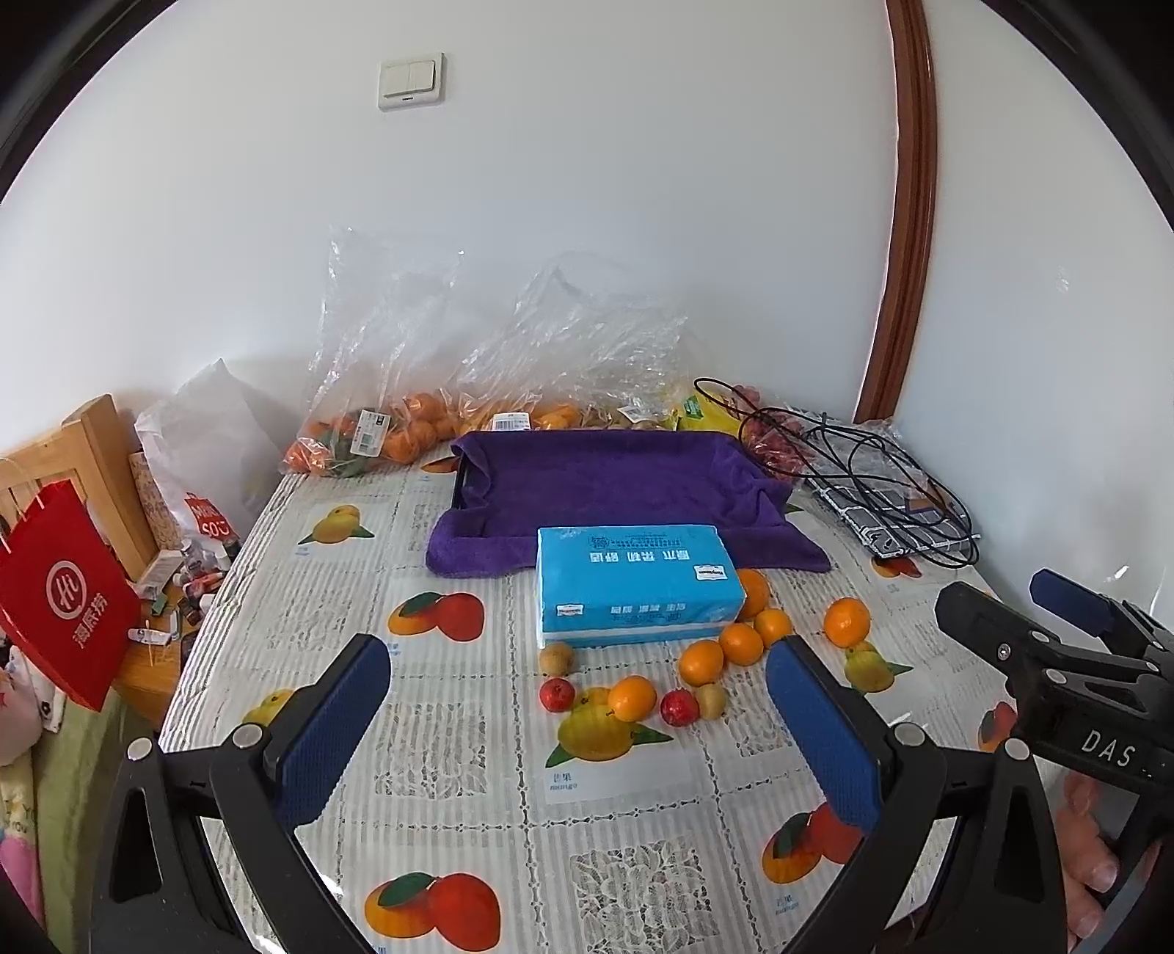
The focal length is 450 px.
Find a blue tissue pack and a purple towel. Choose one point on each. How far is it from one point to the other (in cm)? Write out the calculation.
Blue tissue pack: at (609, 584), depth ≈ 31.8 cm
Purple towel: at (527, 481), depth ≈ 51.8 cm
Gap in the image plane ≈ 11.8 cm
Depth gap = 51.8 − 31.8 = 20.0 cm
Straight-line distance = √(gap in the image plane² + depth gap²) = √(11.8² + 20.0²) = 23.2 cm
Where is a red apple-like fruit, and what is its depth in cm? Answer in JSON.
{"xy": [679, 707], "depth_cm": 28.0}
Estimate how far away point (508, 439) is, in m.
0.547
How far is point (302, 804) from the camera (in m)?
0.056
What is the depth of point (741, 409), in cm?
62.6
